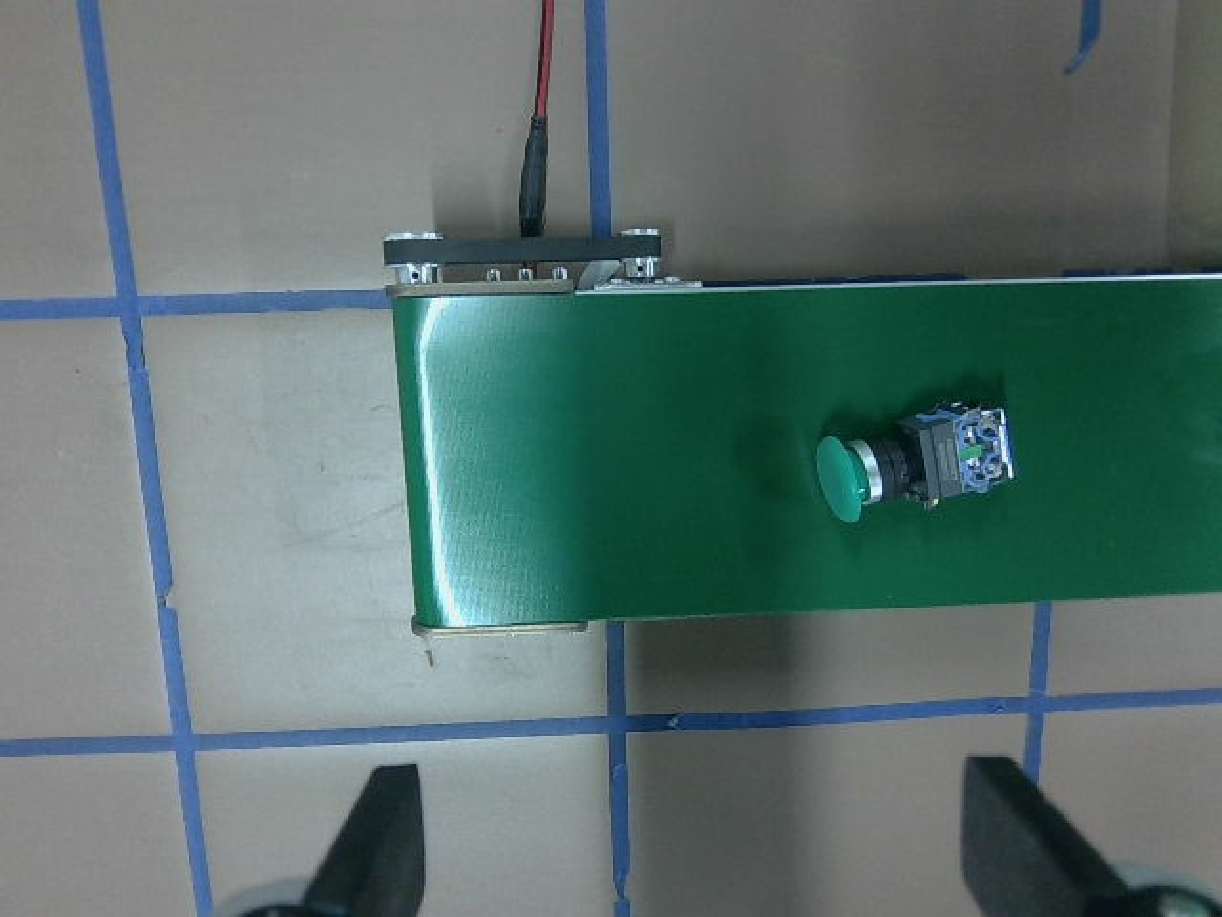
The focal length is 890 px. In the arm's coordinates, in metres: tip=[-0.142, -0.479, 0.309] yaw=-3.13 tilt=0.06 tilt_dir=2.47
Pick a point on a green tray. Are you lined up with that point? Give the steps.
Green tray: pixel (608, 447)
Spot straight below the gripper: (622, 509)
Offset right in the image ≈ -0.006 m
Offset up in the image ≈ 0.028 m
Image right, in the arm's axes = (cos(yaw), sin(yaw)) = (cos(-3.13), sin(-3.13)) = (-1.000, -0.012)
Image up, in the arm's axes = (-sin(yaw), cos(yaw)) = (0.012, -1.000)
Move = offset right × image right + offset up × image up = -0.006 × (-1.000, -0.012) + 0.028 × (0.012, -1.000) = (0.006, -0.028) m
Goal = tip + move = (-0.142, -0.479) + (0.006, -0.028) = (-0.136, -0.507) m
Distance to move = √(0.006² + (-0.028)²) = 0.029 m
Lined up (within 0.02 m)? 0.029 ≥ 0.02, so no
